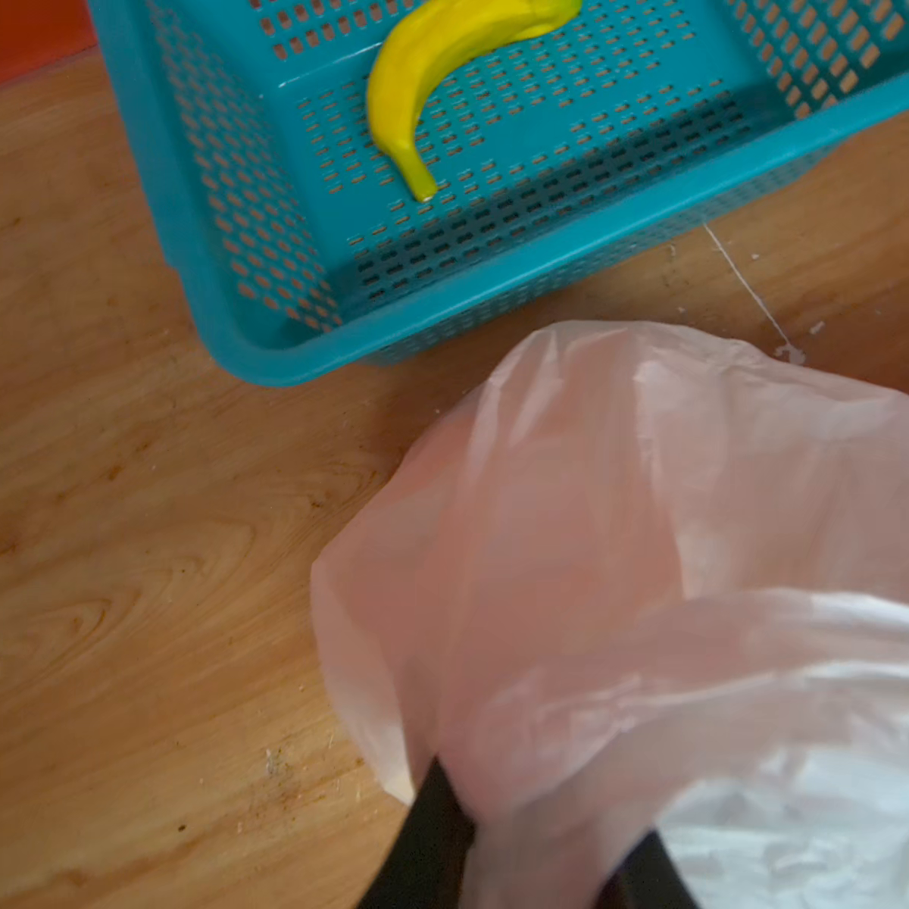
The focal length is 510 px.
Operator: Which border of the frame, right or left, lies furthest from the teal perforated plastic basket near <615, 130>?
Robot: left
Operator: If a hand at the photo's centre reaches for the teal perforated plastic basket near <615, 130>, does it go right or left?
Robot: right
